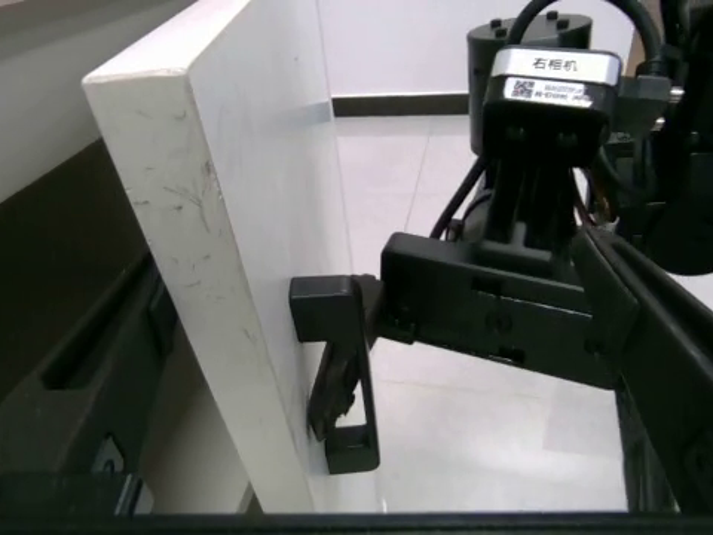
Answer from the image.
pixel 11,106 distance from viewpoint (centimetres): 19.4
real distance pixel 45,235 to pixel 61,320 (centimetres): 3.9
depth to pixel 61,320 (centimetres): 21.9
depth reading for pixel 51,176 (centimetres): 21.4
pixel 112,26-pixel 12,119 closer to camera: pixel 12,119
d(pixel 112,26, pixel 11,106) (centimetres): 8.3
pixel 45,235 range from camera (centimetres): 21.1
